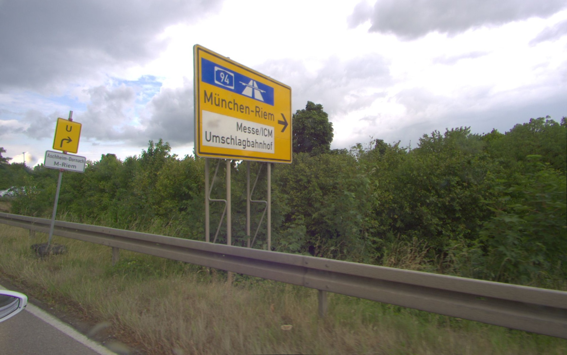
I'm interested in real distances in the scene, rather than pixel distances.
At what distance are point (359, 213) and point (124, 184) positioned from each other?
80.4 feet

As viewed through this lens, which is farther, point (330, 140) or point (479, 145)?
point (479, 145)

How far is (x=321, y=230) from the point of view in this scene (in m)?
13.3

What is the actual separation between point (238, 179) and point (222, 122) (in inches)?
548

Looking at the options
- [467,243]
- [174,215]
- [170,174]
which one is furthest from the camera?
[170,174]

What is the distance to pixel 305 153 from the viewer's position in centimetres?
2013

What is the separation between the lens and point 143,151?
2304 cm

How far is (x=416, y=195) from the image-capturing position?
11770 mm

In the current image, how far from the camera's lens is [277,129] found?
5.51m

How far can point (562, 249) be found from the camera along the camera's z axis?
11.8 ft

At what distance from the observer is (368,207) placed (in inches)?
220

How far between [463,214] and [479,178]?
95.7 inches

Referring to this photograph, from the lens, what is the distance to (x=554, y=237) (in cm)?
358

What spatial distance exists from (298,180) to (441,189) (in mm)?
7042

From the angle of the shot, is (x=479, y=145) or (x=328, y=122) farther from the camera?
(x=479, y=145)

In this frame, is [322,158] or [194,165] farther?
[194,165]

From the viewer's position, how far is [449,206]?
1136 centimetres

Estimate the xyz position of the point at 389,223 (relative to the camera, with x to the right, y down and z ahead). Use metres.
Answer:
(4.38, 1.61, 12.04)

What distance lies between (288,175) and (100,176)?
1962 centimetres

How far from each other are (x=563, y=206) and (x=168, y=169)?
2044 centimetres

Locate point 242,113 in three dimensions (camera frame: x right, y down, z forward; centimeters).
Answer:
(-68, -108, 468)

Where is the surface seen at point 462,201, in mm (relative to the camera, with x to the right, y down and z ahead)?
(6624, 662, 10723)

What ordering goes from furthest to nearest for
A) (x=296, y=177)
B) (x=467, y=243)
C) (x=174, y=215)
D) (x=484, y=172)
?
1. (x=174, y=215)
2. (x=296, y=177)
3. (x=484, y=172)
4. (x=467, y=243)
